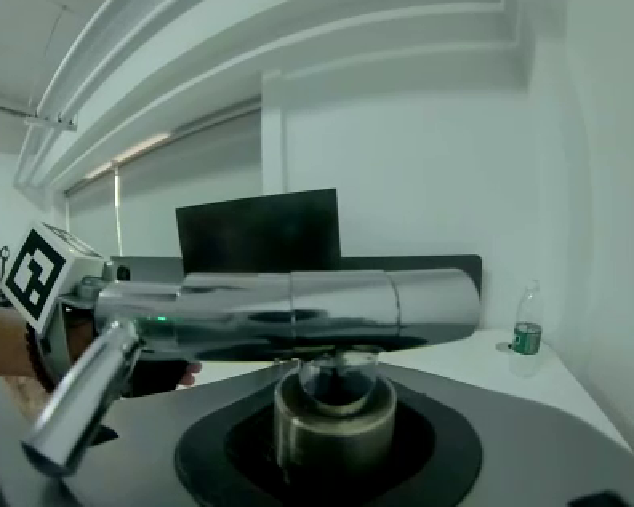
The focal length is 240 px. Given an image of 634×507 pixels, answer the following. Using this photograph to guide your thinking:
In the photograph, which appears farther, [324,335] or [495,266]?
[495,266]

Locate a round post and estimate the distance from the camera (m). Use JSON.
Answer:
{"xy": [332, 418], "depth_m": 0.067}

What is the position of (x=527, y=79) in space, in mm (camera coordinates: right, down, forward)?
(671, -556, 498)

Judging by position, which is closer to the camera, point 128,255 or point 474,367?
point 474,367

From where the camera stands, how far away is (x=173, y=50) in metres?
0.87

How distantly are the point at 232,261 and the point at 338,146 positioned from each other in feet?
1.73

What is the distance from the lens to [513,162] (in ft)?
1.90

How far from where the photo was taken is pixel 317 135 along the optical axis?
2.660ft

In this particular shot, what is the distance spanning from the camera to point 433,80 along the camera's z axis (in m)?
0.63

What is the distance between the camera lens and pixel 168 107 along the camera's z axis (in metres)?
1.07

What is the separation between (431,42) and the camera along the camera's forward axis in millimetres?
602

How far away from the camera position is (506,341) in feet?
1.87

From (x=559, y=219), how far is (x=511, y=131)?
0.31 metres

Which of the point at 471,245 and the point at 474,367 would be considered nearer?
the point at 474,367

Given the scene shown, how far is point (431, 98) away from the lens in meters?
0.64

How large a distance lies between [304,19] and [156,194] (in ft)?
4.48

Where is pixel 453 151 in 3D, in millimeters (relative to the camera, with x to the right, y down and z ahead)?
(426, -318, 647)

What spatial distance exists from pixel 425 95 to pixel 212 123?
1080 millimetres
